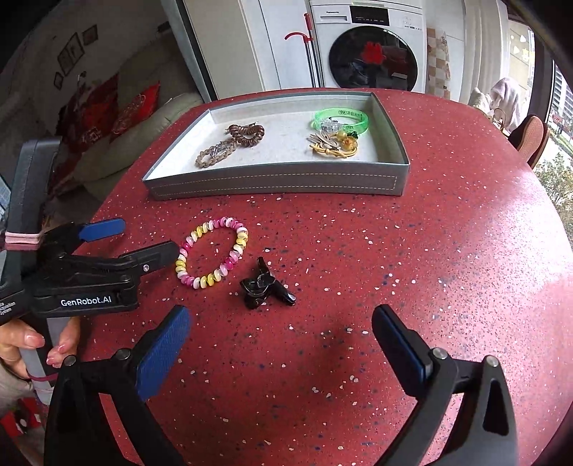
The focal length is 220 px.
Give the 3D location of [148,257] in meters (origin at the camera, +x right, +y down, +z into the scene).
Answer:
(-0.093, 0.009, 0.135)

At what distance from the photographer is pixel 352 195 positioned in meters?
0.19

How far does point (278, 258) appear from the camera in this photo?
17.0cm

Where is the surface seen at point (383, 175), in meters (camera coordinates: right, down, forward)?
(0.088, -0.059, 0.166)

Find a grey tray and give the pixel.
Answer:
(276, 186)

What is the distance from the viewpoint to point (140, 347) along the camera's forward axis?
0.07m

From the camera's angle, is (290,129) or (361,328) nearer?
(361,328)

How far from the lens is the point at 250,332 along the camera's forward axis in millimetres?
141

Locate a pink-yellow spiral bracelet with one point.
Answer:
(213, 256)

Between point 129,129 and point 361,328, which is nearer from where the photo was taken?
point 361,328

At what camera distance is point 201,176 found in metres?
0.21

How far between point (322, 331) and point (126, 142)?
1.23m

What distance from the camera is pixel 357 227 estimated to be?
6.76 inches

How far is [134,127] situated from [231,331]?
4.228ft

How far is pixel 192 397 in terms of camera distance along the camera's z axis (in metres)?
0.12

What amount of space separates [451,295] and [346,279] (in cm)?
8.3

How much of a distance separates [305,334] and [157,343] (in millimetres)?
91

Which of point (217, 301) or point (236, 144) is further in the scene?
point (236, 144)

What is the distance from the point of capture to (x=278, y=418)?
0.342 feet
